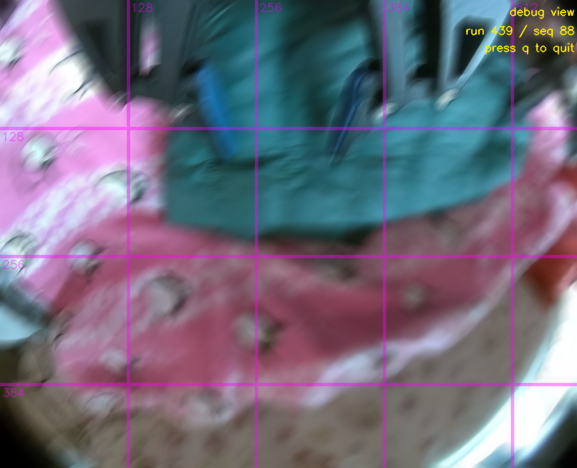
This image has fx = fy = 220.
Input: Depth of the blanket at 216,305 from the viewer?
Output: I'd estimate 20.5 centimetres.
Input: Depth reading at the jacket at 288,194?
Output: Depth: 15.5 centimetres.
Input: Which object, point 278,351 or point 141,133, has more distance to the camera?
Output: Point 278,351.
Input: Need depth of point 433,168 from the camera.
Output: Point 433,168 sits about 15.5 centimetres away.
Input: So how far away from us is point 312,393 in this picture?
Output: It's roughly 16.3 centimetres from the lens.
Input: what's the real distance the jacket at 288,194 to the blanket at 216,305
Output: Around 13.9 centimetres.
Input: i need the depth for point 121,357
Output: 16.2 centimetres, roughly.
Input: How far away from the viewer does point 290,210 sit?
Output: Looks like 16.2 centimetres.
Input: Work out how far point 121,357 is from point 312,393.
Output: Close to 21.6 centimetres.
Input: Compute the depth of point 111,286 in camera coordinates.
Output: Its depth is about 18.6 centimetres.
